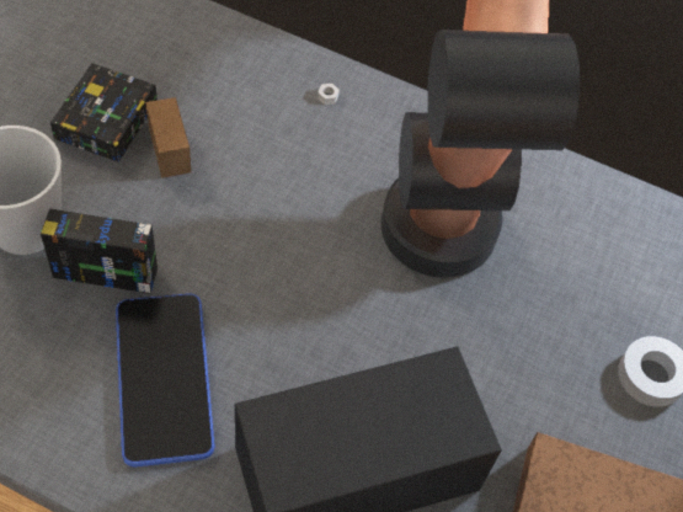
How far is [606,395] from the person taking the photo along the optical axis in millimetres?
932

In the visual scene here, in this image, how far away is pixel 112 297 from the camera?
946 mm

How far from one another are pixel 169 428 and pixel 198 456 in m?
0.035

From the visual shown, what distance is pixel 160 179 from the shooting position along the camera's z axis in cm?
102.0

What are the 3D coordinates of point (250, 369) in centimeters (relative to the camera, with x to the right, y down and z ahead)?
(-8.0, 10.0, 91.8)

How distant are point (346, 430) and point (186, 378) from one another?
0.566ft

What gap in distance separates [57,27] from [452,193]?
49.3 cm

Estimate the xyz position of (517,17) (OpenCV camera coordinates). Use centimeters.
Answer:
(13.1, -17.7, 78.1)

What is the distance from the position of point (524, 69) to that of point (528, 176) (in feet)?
1.114

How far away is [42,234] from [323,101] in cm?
33.7

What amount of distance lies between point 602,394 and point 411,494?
218 millimetres

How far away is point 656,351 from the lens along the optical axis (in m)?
0.940

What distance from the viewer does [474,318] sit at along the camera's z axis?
3.163 feet

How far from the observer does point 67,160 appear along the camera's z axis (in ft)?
3.356

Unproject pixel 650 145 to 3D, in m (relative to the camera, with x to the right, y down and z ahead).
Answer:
(0.422, -0.151, 1.436)

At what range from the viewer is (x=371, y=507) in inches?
32.23

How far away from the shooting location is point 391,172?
3.433 ft

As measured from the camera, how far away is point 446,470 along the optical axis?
79.9cm
